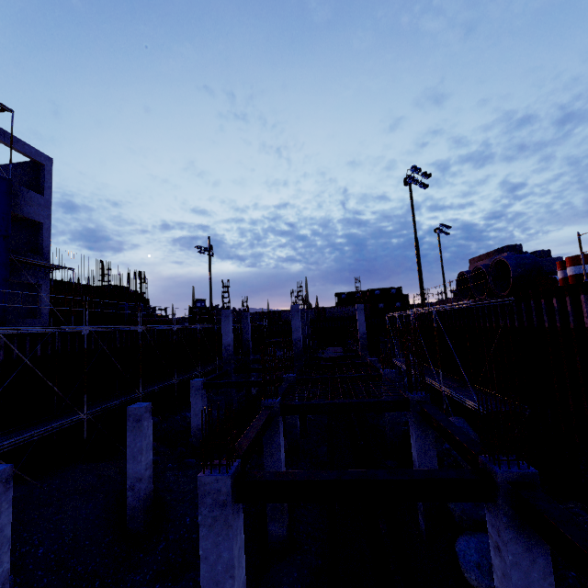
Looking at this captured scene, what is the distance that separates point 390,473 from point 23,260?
20.3 metres

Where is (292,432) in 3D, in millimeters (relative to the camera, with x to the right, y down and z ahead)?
(-69, 6952, 14781)

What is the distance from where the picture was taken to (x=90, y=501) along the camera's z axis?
11.3 metres

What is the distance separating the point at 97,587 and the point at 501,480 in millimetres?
11506

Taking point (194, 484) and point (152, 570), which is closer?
point (152, 570)

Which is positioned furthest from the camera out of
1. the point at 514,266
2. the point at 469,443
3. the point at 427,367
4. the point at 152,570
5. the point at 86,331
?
the point at 427,367

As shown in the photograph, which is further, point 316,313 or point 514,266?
point 316,313

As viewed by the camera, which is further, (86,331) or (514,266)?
(86,331)

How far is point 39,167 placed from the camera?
20016 mm

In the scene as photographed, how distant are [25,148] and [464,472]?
2657 cm

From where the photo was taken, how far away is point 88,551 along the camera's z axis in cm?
953

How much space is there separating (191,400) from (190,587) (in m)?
8.06

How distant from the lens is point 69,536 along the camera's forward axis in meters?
9.84

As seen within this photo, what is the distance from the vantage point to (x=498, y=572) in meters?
4.91

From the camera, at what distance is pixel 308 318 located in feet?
99.1

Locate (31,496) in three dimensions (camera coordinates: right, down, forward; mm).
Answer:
(-9605, 7418, 10766)

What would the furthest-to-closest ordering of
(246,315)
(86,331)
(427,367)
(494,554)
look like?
(246,315), (427,367), (86,331), (494,554)

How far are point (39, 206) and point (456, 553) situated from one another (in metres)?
26.7

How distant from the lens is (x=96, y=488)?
39.1 ft

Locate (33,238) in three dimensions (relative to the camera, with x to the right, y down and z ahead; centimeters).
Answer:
(-1729, -369, 1952)

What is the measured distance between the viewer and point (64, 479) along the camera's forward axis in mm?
11883

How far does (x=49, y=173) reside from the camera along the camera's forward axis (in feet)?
64.8

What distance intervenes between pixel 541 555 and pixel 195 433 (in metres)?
14.4
